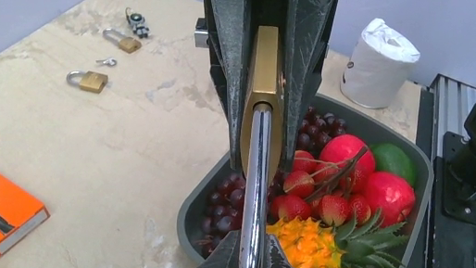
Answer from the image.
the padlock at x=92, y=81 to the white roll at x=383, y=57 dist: 0.48 m.
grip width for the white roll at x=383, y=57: 0.11 m.
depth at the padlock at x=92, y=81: 0.57 m.
